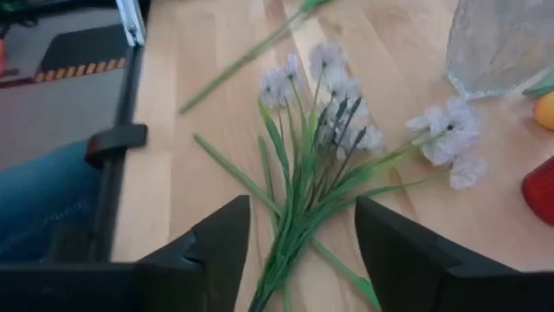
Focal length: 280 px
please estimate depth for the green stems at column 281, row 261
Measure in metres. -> 0.179 metres
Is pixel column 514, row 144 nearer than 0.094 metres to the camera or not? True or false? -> False
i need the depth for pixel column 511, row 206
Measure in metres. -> 0.200 metres
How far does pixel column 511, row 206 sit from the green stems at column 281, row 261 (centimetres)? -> 17.1 centimetres
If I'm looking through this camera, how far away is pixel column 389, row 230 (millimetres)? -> 78 millimetres
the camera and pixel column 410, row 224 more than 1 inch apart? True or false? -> True
